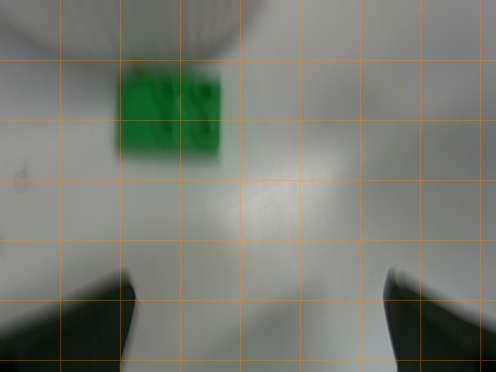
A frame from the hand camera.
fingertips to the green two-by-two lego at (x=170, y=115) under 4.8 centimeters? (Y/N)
N
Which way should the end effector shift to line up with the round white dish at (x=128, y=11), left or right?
left
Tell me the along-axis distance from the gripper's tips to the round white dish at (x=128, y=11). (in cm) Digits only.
6.3
